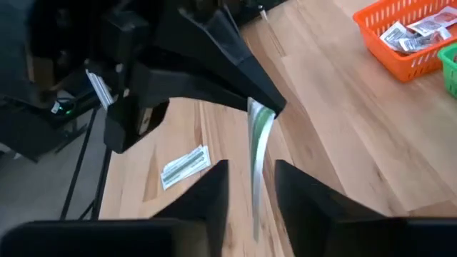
To hold on to the green basket at pixel x=446, y=53 for as long as possible while panning, which way should the camera go, right or left? Return JSON.
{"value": "right"}
In a left-to-right mirrored copy of this picture, which half holds the part of the green basket at pixel x=446, y=53: right or left? Return JSON.
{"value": "left"}
Going by the picture, should the white packet at pixel x=443, y=18 be shifted left or right to make it more off-centre? Return JSON.
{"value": "right"}
